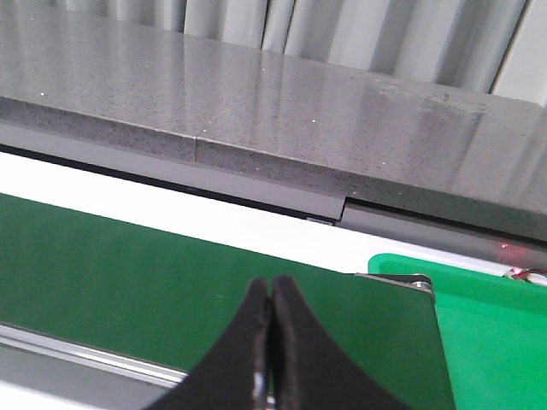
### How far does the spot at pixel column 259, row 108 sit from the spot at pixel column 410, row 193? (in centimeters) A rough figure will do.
28 cm

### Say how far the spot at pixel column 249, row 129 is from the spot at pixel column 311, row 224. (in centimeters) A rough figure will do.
16 cm

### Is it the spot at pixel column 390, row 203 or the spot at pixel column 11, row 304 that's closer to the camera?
The spot at pixel column 11, row 304

